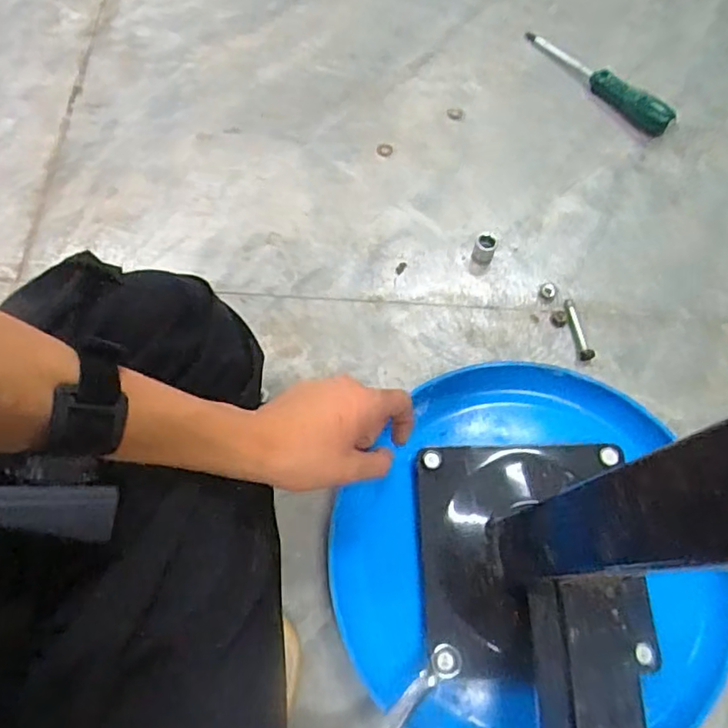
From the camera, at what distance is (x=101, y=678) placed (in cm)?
30.4

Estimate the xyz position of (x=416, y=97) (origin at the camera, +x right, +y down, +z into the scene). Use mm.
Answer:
(57, -289, 656)

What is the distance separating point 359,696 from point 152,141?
1.786 feet

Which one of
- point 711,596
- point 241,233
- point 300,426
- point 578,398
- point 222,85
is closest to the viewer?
point 300,426

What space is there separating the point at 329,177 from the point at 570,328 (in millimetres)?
276

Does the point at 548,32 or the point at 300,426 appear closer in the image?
the point at 300,426

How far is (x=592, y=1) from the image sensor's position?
27.97 inches

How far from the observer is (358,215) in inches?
23.14

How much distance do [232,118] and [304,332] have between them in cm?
25.9

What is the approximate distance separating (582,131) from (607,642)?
0.51 metres

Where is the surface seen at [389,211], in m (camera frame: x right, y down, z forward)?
(0.024, -0.149, 0.592)

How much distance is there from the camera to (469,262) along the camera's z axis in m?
0.57

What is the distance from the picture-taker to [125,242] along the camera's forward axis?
57.6 centimetres

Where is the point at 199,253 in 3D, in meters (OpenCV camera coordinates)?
(-0.154, -0.104, 0.569)

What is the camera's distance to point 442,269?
570mm

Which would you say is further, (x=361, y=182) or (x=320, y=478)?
(x=361, y=182)

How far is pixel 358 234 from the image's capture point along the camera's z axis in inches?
22.82

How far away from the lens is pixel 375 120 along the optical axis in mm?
642

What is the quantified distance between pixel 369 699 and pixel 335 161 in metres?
0.48

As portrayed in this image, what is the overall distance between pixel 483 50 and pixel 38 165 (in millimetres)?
490

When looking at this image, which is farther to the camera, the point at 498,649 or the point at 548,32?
the point at 548,32

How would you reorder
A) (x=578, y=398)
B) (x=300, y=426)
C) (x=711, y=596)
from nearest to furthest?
1. (x=300, y=426)
2. (x=711, y=596)
3. (x=578, y=398)

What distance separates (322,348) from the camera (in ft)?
1.75
